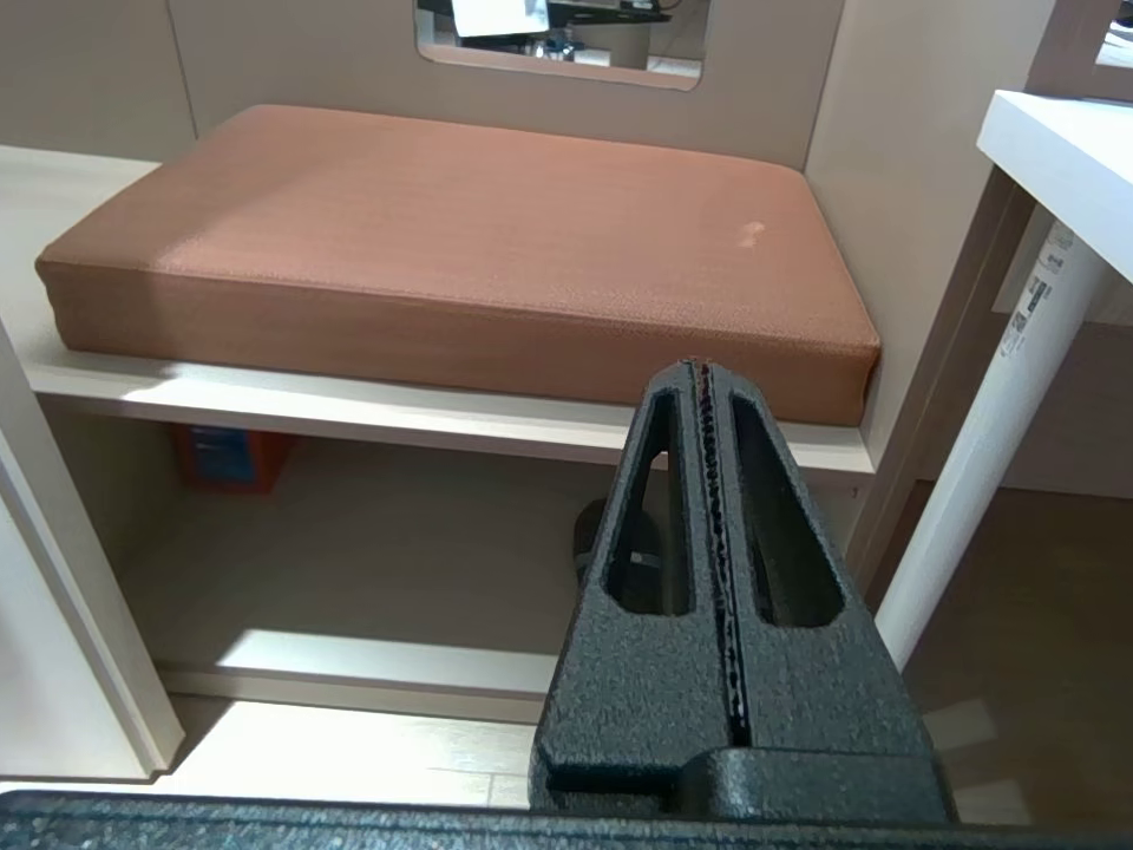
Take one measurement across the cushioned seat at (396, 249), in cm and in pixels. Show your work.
Physical size: about 64.7 cm
Opposite edges: (85, 218), (858, 296)
Apparent size = sqrt((858 - 85)^2 + (296 - 218)^2) = 777 px
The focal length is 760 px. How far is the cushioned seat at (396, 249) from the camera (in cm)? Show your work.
Distance from the camera = focal length * physical size / apparent size = 760 * 64.7 / 777 = 63.3 cm
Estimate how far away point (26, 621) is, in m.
0.59
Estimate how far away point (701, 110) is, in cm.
90.5
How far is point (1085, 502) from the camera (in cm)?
121.7
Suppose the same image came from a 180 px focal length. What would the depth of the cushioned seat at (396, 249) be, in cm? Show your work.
Distance from the camera = focal length * physical size / apparent size = 180 * 64.7 / 777 = 15.0 cm
